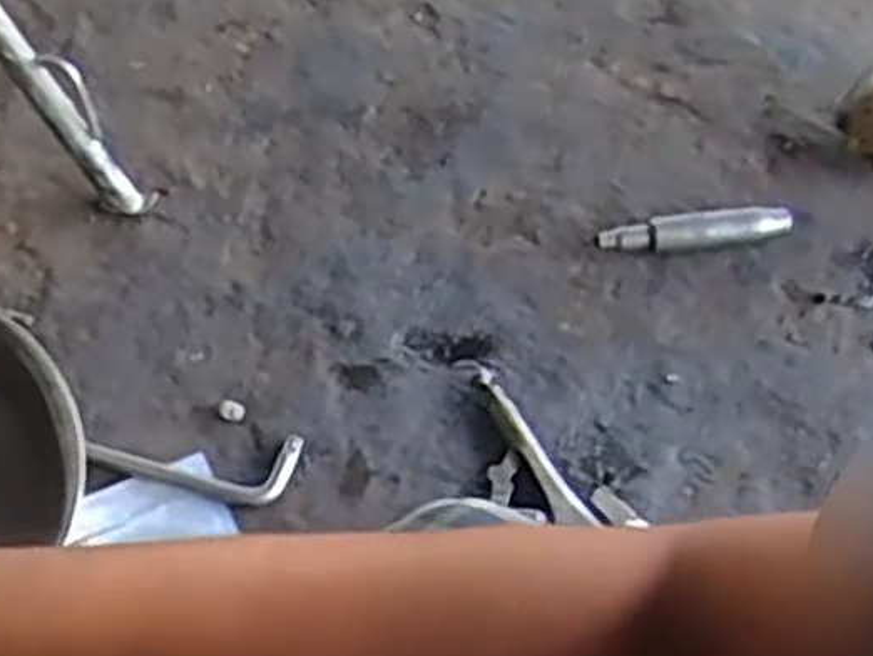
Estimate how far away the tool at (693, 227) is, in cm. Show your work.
Edge pixels: (593, 241), (794, 222)
Physical size across the view ≈ 17.6 cm
Size in the image = √((794 − 593)² + (241 − 222)²) = 202 px
Focal length ≈ 1230 px
Depth = focal length × physical size ÷ size in the image = 1230 × 17.6 ÷ 202 = 107.2 cm
